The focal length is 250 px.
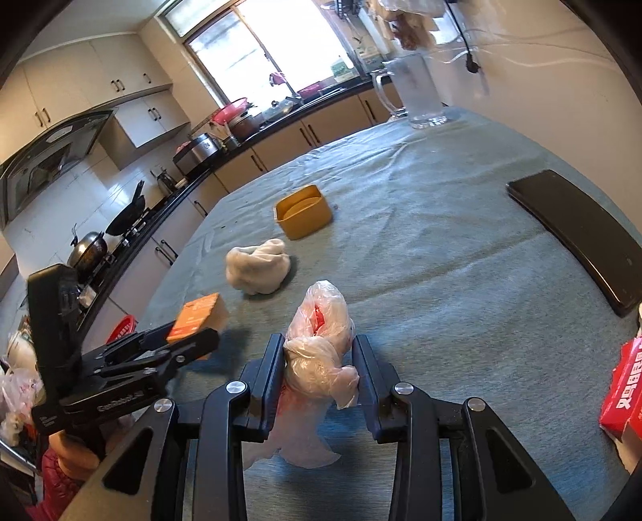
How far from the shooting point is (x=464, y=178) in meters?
0.22

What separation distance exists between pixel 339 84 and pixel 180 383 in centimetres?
200.6

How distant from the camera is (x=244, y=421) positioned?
64 millimetres

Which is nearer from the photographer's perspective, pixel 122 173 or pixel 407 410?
pixel 407 410

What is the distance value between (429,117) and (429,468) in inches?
20.34

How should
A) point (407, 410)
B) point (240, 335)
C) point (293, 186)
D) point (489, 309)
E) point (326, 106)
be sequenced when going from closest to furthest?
point (407, 410) < point (489, 309) < point (240, 335) < point (293, 186) < point (326, 106)

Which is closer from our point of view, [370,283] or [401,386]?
[401,386]

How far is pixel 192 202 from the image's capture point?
1.31m

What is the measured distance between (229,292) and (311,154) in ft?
1.38

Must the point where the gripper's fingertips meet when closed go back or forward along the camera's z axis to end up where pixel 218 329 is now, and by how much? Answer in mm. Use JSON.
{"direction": "forward", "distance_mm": 60}

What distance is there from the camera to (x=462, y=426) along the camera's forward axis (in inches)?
2.22

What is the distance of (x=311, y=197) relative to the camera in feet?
1.03

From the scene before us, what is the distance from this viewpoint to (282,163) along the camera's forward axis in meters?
1.46

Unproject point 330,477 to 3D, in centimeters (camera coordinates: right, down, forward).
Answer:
(0.7, 10.8, 9.9)

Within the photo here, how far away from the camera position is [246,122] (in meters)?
1.55

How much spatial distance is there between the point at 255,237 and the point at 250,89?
2.00 meters

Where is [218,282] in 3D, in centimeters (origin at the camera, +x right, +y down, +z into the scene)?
(-13.3, 0.8, 31.2)

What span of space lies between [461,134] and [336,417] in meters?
0.41

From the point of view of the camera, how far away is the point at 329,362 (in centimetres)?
9.6

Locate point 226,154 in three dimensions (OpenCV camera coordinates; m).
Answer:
(-0.616, -0.833, 1.453)

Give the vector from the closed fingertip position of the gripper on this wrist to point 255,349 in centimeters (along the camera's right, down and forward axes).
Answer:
(-5.3, 2.5, 6.7)

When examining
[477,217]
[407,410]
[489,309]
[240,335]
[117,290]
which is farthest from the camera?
[117,290]

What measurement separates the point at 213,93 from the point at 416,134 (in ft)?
6.82

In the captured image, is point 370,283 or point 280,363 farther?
point 370,283

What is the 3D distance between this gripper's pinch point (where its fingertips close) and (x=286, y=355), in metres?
0.03

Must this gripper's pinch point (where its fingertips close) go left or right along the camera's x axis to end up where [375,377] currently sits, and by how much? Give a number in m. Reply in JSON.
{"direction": "right", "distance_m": 0.020}

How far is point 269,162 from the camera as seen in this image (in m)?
1.46
